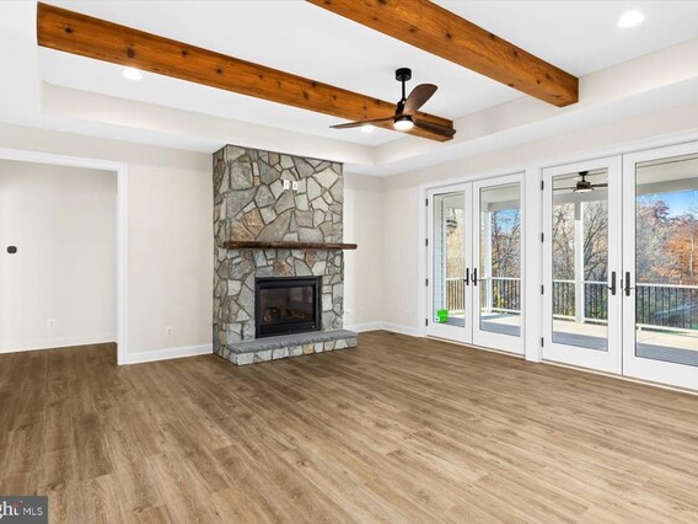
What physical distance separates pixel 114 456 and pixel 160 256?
3.16m

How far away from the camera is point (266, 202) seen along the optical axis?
5849 mm

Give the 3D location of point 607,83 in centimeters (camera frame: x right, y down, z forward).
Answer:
(245, -169, 399)

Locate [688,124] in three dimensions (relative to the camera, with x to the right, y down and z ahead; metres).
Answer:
(3.20, -1.29, 3.96)

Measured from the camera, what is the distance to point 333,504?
2.26 m

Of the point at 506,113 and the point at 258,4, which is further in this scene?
the point at 506,113

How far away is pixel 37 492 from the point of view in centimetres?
241

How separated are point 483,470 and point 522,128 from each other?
371cm

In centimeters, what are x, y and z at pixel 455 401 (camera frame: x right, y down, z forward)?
(97, 127, 385)

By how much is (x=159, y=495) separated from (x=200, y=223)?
4036 millimetres

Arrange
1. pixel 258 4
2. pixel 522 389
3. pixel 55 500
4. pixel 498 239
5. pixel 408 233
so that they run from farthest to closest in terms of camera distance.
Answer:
pixel 408 233 → pixel 498 239 → pixel 522 389 → pixel 258 4 → pixel 55 500

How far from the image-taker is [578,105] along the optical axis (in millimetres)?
4217

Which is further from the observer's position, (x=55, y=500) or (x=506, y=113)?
(x=506, y=113)

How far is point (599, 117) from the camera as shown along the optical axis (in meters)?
4.38

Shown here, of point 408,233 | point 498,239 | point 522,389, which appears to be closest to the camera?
point 522,389

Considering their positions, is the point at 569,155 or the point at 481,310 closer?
the point at 569,155

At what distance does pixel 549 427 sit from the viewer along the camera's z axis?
3.25 m

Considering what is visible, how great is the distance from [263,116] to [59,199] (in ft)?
11.1

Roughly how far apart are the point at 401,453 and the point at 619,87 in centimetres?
376

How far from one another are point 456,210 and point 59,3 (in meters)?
5.17

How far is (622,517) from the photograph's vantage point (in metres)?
2.12

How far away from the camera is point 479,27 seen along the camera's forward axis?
331cm

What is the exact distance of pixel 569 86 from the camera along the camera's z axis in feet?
13.5
